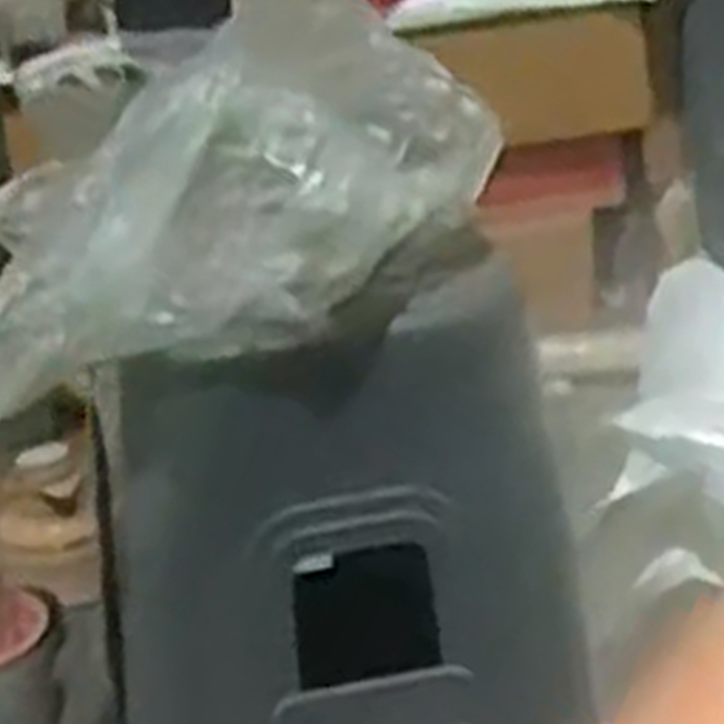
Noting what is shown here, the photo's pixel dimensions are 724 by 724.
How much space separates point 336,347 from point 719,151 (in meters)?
1.52

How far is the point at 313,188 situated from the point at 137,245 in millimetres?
86

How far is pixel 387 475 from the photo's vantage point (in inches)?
36.93

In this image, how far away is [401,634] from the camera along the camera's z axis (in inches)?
37.10

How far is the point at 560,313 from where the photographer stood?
2348 mm

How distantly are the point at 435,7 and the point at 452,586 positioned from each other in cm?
135.5

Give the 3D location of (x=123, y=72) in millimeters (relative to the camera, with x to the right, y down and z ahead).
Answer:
(-130, -158, 984)

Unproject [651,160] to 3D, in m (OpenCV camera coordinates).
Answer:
(0.369, -0.257, 2.297)

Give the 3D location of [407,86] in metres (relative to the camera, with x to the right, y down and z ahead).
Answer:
(0.023, -0.138, 0.908)

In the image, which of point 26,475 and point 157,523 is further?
point 26,475

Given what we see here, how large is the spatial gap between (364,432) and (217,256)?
5.00 inches

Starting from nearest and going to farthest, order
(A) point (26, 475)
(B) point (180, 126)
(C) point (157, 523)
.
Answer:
(B) point (180, 126)
(C) point (157, 523)
(A) point (26, 475)

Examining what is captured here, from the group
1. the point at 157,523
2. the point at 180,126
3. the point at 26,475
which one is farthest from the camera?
the point at 26,475

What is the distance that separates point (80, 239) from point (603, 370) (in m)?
1.50

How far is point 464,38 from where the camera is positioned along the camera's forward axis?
2.17 m

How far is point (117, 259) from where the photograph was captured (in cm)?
83.8

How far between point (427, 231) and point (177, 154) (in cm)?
16.6

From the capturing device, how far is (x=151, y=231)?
835 mm

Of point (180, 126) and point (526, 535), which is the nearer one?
point (180, 126)

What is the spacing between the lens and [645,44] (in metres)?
2.23

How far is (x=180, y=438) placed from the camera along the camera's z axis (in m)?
0.90

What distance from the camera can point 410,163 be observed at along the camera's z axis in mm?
876

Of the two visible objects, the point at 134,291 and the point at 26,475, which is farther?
the point at 26,475
